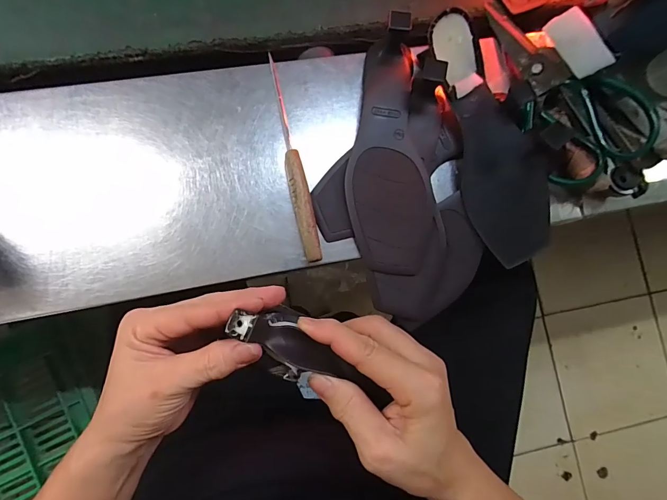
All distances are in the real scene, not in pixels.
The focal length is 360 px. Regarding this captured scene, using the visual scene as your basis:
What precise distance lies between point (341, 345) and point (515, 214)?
22.2 centimetres

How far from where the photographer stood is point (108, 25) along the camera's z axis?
1.162ft

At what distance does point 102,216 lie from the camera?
1.039 ft

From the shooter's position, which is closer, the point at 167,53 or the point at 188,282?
the point at 188,282

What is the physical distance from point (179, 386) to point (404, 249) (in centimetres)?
21.5

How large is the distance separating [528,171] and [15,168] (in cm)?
45.9

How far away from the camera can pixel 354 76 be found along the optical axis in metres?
0.356

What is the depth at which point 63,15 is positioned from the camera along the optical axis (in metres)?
0.352

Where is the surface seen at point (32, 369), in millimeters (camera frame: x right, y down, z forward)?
(-413, 164, 498)

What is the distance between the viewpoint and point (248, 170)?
33.5 cm

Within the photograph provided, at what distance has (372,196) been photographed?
1.091 feet

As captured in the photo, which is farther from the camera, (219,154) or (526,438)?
(526,438)

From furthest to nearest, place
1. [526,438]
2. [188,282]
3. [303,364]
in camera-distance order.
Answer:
[526,438], [188,282], [303,364]

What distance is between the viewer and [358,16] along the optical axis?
1.259 ft

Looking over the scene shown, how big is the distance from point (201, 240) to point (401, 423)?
22.1cm

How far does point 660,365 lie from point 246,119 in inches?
65.75

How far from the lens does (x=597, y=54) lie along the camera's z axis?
1.021 ft

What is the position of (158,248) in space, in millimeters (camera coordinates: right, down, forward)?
(-153, -2, 319)

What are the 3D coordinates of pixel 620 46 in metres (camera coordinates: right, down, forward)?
(0.327, -0.232, 0.416)

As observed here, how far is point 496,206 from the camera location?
0.344 m

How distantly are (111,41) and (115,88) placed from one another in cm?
6.0

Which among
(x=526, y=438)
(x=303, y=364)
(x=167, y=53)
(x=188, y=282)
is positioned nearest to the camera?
(x=303, y=364)
